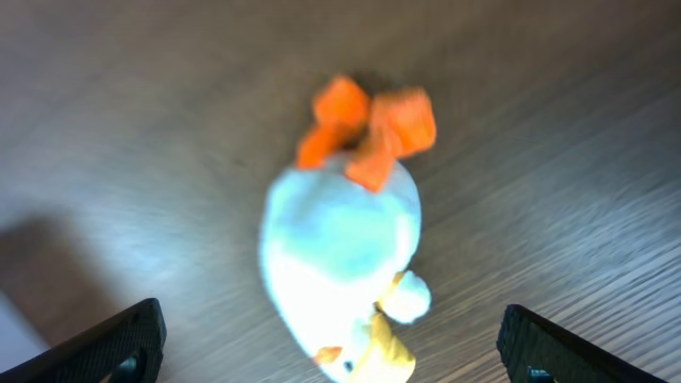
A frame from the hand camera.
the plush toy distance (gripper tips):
6.9 centimeters
